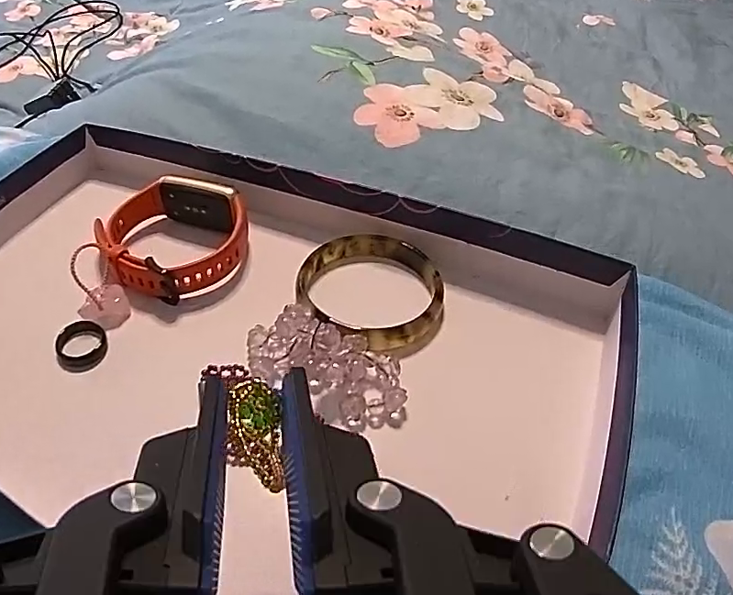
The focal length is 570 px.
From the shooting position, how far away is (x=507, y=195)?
42.5 cm

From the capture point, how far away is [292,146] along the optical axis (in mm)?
456

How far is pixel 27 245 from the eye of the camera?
0.253 metres

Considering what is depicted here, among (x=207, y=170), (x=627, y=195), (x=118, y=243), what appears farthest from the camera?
(x=627, y=195)

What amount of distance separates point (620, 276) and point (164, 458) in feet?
0.654

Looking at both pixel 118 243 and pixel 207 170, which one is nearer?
pixel 118 243

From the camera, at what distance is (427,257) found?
0.252 metres

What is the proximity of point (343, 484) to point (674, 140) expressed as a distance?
25.70 inches

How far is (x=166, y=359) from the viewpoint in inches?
8.29

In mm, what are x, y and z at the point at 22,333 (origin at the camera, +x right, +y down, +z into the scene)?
(-148, 18, 212)

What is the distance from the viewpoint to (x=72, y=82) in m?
0.639

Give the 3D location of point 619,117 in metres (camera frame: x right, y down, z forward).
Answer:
(0.314, -0.204, 0.607)

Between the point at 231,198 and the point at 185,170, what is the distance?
0.049 metres

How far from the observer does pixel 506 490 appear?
0.596 ft

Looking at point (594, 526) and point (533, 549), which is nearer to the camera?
point (533, 549)

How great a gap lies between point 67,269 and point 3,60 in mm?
685

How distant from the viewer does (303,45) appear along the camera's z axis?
0.536 metres

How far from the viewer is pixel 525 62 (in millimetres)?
673

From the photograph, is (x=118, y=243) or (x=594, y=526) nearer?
(x=594, y=526)

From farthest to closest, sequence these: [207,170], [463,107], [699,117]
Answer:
[699,117] > [463,107] > [207,170]

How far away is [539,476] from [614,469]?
0.101 ft

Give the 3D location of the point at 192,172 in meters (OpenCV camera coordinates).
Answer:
(-0.089, -0.065, 0.277)

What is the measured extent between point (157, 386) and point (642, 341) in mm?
203
